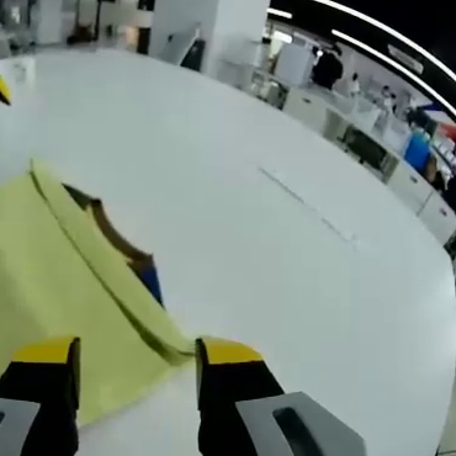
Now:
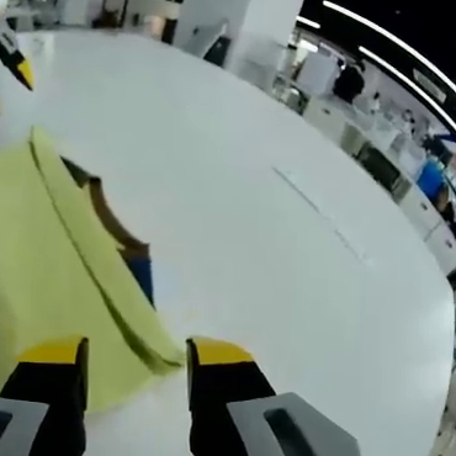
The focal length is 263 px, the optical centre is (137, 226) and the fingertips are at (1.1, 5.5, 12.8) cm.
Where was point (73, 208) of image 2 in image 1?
[80, 230]
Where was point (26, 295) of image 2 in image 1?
[52, 313]
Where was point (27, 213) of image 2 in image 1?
[40, 240]
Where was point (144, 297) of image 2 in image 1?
[156, 302]
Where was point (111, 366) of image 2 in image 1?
[134, 365]
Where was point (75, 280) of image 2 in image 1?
[93, 295]
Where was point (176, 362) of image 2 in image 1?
[190, 355]
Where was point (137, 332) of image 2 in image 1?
[154, 332]
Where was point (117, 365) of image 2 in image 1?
[137, 364]
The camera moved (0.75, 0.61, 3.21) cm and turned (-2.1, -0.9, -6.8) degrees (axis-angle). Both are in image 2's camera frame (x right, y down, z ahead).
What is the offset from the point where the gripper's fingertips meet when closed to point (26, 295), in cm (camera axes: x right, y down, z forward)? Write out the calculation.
Same point in image 1: (52, 313)
Lens distortion: too large to triangulate
Estimated depth ≈ 20.3 cm
Right of the camera ≈ -9.4 cm
Down from the camera ≈ 5.9 cm
From the fingertips = (right, down, depth) − fingertips = (-9.4, 5.9, 20.3) − (1.1, 5.5, 12.8) = (-10.5, 0.4, 7.5) cm
Between the fingers? no
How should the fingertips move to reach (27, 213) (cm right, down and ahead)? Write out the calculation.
Same point in image 1: (40, 240)
Lens distortion: too large to triangulate
Estimated depth ≈ 26.7 cm
Right of the camera ≈ -11.9 cm
Down from the camera ≈ -1.3 cm
From the fingertips = (right, down, depth) − fingertips = (-11.9, -1.3, 26.7) − (1.1, 5.5, 12.8) = (-13.0, -6.8, 13.9) cm
Between the fingers? no
